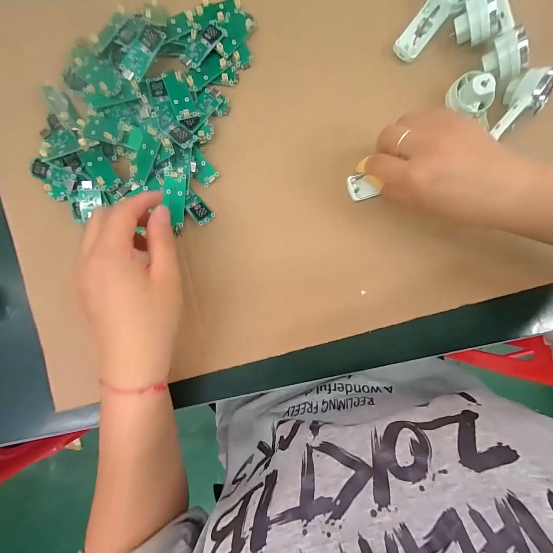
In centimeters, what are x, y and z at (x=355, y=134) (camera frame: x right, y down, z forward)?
(7.7, -13.9, 26.2)

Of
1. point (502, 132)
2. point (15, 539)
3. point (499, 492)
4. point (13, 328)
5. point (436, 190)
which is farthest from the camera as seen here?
point (15, 539)

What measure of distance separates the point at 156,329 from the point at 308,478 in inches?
5.77

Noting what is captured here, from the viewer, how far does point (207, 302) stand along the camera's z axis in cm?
25.6

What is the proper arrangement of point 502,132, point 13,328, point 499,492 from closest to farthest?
point 499,492, point 502,132, point 13,328

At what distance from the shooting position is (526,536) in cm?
13.3

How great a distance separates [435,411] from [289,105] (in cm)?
30.2

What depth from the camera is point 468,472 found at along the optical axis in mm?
162

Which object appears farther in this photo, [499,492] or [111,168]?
[111,168]

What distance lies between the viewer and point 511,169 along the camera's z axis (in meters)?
0.187

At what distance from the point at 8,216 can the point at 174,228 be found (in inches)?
6.30

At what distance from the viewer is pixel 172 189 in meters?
0.246

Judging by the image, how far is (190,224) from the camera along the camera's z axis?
0.858ft

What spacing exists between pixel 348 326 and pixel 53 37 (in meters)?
0.402

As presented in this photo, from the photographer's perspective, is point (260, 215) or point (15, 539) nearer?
point (260, 215)

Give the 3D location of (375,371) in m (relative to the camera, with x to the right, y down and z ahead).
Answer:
(0.115, 0.110, 0.312)

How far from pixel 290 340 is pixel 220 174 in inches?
6.93

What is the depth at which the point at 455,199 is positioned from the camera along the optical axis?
195 mm

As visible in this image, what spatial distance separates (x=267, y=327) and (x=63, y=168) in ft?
0.788

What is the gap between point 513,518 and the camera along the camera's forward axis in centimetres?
14.0

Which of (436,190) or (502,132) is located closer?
(436,190)

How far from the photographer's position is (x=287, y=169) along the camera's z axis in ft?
0.876

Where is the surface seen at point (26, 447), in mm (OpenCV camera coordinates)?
(-613, 419, 658)
